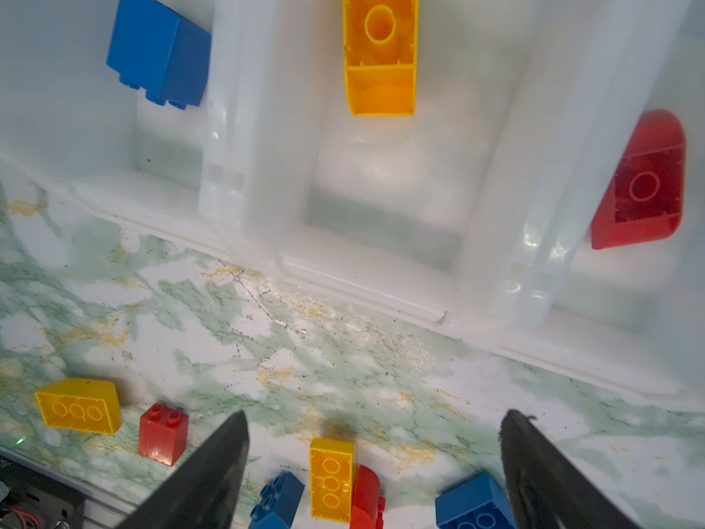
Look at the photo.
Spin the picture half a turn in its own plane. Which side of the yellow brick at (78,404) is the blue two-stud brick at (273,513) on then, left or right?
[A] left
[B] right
A

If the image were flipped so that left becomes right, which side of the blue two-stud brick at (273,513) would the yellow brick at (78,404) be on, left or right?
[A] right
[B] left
A

